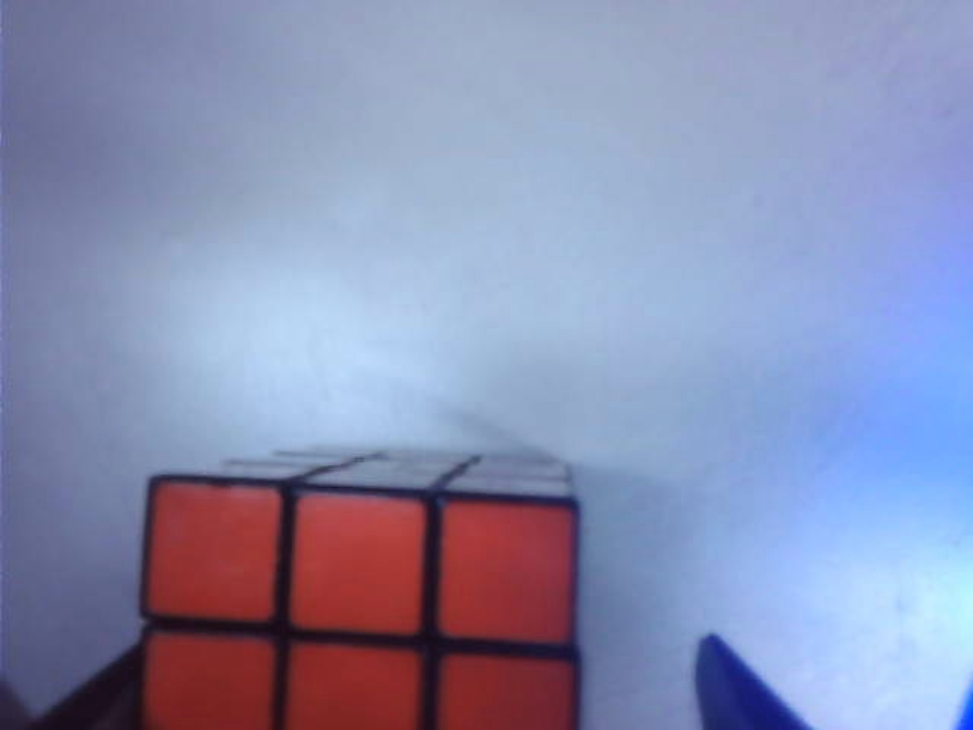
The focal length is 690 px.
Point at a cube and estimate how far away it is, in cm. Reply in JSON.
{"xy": [207, 680], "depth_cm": 8.6}
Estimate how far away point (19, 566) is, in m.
0.151
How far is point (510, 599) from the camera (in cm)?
8.8
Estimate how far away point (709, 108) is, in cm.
14.9
